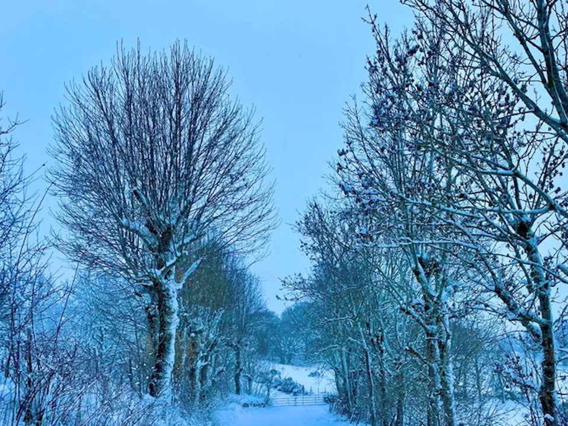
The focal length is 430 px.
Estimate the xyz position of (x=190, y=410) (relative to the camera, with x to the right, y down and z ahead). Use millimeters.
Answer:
(-2807, 5991, 13419)

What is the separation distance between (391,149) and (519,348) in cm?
312

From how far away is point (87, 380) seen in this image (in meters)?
5.31

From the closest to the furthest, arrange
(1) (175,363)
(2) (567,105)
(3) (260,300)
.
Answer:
(2) (567,105) < (1) (175,363) < (3) (260,300)

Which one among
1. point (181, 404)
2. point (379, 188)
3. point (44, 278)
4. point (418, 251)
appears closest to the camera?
point (379, 188)

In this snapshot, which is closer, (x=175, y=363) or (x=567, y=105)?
(x=567, y=105)

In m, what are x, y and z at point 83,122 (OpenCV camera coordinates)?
(-4.46, -2.04, 10.11)

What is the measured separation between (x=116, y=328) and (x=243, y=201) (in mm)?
12322

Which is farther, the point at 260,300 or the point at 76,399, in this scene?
the point at 260,300

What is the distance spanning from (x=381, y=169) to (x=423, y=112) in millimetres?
4294

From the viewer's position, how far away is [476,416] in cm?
1118

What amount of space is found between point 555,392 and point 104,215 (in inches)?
347

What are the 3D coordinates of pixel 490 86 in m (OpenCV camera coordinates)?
(2.34, -1.43, 4.73)

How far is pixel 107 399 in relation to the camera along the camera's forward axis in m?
5.52

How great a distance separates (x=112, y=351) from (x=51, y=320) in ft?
62.7

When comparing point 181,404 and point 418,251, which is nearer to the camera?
point 418,251

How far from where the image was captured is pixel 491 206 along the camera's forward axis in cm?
522

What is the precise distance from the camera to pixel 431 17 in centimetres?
464

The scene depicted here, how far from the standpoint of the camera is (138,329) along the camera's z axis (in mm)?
18835

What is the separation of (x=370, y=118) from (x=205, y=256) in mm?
5925

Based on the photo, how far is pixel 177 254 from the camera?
973 centimetres

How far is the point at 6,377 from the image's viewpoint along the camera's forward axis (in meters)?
4.56

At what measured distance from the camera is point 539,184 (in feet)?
16.9
